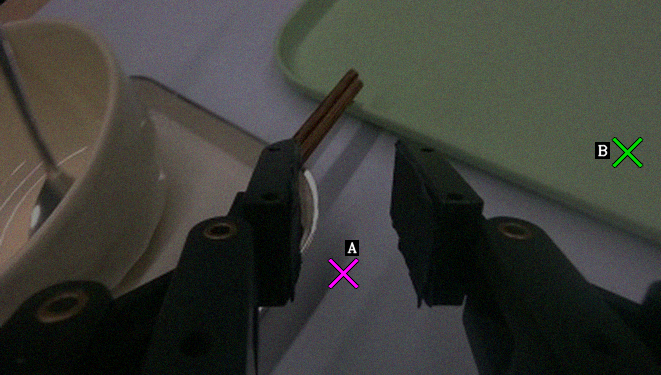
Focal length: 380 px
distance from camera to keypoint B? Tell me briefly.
14.3 cm.

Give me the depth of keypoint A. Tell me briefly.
14.5 cm.

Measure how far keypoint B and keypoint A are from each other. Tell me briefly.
About 11.6 cm.

